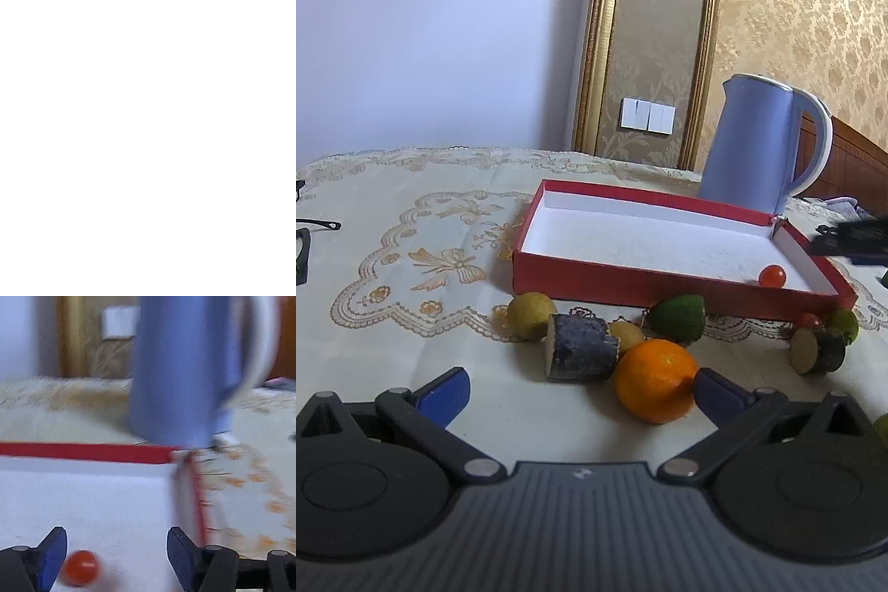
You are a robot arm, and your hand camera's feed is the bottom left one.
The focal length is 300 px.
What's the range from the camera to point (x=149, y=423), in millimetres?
about 377 mm
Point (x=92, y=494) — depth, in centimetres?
about 28.0 cm
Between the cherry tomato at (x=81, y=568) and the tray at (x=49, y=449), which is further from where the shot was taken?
the tray
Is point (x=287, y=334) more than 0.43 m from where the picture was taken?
yes
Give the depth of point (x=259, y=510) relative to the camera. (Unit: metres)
about 0.277 m
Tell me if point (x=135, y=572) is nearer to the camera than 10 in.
yes
